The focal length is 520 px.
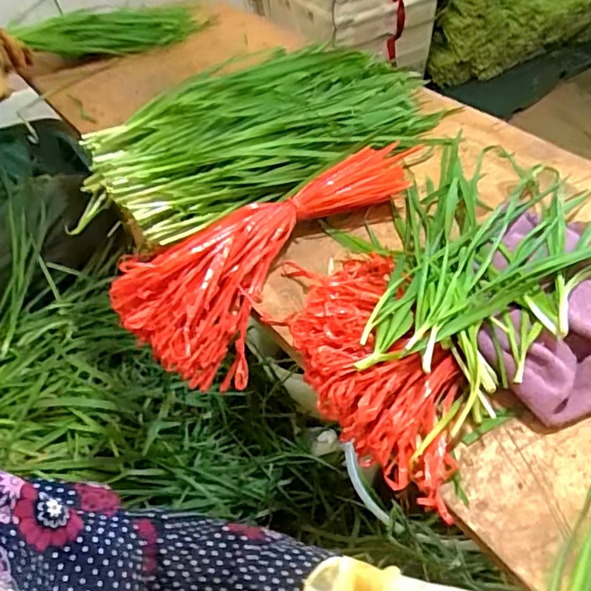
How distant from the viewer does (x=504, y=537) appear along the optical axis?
37.0cm

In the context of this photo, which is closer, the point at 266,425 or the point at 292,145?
the point at 292,145

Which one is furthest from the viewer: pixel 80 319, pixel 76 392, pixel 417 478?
pixel 80 319

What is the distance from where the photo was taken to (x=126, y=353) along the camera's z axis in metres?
0.839

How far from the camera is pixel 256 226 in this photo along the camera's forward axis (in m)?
0.532

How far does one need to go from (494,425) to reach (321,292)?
188 mm

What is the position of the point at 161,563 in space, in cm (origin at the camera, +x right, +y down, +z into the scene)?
(-8.7, 17.4, 33.7)

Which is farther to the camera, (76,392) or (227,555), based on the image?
(76,392)

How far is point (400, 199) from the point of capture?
2.014 ft

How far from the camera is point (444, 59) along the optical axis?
85.25 inches

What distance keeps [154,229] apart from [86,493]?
294 mm

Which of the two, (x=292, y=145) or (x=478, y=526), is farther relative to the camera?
(x=292, y=145)

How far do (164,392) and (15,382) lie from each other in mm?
203

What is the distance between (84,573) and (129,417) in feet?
1.521

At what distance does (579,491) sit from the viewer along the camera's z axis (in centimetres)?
38.5

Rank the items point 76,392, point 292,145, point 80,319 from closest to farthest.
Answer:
point 292,145 → point 76,392 → point 80,319

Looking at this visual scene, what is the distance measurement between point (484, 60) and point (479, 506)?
223.1 cm

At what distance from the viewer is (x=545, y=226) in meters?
0.512

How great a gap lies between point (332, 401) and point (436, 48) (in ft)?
6.927

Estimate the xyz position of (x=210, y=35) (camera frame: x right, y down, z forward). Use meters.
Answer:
(-0.172, -0.529, 1.054)

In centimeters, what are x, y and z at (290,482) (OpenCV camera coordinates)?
(-0.8, 31.2, 86.4)

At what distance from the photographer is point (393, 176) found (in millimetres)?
590

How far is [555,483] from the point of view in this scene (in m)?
0.390
